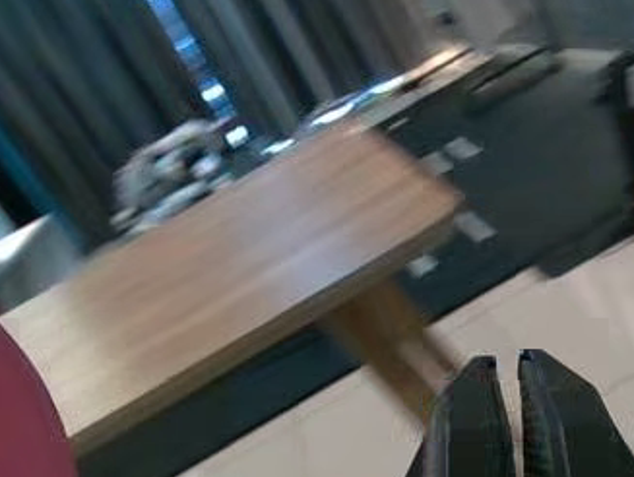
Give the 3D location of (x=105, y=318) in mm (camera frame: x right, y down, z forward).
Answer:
(-221, 87, 867)

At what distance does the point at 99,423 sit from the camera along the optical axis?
2.041ft

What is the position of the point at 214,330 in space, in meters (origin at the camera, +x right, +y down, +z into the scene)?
(-0.083, 0.076, 0.660)

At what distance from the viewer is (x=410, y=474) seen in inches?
3.15

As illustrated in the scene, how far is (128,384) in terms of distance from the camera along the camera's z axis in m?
0.654

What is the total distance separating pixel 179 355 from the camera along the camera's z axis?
653mm

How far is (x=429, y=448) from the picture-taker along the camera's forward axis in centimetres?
8.0

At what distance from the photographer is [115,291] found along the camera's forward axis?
944 millimetres

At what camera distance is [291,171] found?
1.026m

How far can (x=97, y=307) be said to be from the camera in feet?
3.025

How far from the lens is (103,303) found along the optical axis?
3.034 feet
